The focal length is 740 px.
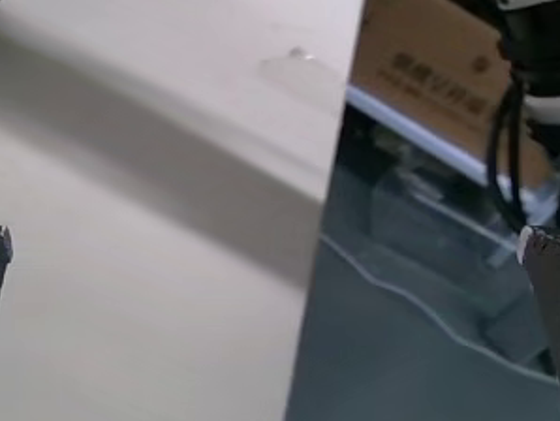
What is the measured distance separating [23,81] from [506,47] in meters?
0.211

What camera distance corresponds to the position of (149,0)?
1.363 feet

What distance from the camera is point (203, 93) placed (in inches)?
14.89

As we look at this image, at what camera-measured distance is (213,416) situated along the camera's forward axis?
0.241 meters

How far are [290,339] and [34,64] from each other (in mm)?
163

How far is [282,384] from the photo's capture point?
269mm

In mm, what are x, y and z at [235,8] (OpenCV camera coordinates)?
(-28, -128, 466)

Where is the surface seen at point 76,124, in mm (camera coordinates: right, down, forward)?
(-86, -36, 306)

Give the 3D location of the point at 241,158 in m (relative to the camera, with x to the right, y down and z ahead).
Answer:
(-0.018, -0.025, 0.354)

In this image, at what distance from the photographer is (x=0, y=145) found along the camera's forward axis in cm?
27.5

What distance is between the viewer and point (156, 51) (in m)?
0.382

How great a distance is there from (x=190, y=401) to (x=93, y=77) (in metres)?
0.166

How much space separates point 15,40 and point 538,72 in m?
0.230

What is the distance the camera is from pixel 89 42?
0.353 metres

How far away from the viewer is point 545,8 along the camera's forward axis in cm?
31.2

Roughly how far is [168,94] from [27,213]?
0.120 metres

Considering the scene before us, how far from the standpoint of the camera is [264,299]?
11.61 inches
